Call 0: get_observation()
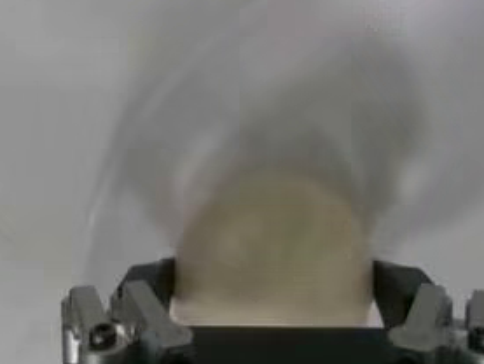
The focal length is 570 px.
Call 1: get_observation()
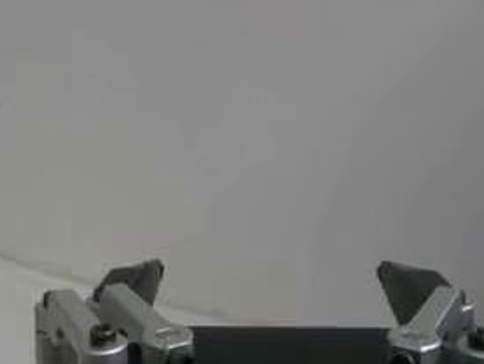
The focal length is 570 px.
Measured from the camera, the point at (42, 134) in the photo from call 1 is six hundred thirteen millimetres away.
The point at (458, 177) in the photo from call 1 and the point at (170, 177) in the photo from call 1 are two hundred ninety-two millimetres apart.
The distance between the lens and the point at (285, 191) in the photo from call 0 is two hundred forty-eight millimetres.
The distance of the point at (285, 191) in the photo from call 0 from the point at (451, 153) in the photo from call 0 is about seventy-three millimetres.
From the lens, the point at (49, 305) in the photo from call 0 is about two hundred sixty-five millimetres away.
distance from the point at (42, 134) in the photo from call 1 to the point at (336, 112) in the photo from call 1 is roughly three hundred twelve millimetres
